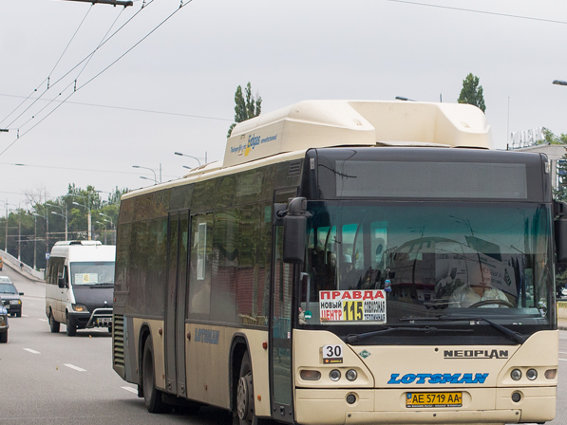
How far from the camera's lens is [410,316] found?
11.7m

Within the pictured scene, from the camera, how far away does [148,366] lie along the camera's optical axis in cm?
1764

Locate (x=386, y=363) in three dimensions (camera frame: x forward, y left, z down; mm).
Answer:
(11633, -886, 1309)

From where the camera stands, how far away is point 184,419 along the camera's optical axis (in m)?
16.5

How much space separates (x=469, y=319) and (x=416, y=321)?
486mm

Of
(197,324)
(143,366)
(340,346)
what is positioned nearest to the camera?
(340,346)

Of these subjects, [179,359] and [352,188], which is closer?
[352,188]

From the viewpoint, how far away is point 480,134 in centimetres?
1293

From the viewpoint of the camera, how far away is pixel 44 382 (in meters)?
22.6

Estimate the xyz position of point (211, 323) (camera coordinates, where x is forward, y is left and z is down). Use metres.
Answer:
(14.40, 0.76, 1.17)

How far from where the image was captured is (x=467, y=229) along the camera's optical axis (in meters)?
11.9

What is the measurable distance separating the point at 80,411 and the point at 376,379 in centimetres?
686

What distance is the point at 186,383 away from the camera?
15529 mm

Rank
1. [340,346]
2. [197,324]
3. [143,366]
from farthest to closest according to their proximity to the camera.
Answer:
[143,366]
[197,324]
[340,346]

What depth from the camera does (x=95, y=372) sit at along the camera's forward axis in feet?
82.7

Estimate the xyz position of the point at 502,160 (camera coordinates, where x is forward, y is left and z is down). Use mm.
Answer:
(12158, -1994, -470)

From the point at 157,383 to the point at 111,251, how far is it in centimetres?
2465

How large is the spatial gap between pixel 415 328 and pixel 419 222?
36.8 inches

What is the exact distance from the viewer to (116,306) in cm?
1989

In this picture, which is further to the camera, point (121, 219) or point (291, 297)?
point (121, 219)

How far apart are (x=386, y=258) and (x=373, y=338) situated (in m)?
0.70

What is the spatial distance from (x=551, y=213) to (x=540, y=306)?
2.83 ft

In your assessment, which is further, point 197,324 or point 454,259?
point 197,324
